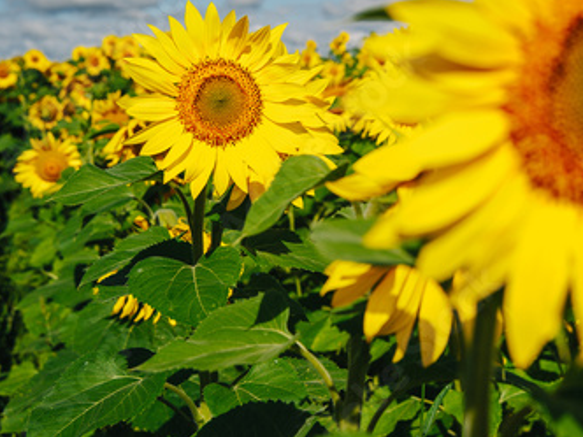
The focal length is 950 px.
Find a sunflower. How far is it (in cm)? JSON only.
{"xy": [225, 104], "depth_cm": 82.0}
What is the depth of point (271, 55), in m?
0.84
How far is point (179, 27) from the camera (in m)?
0.81
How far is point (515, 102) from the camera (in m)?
0.40
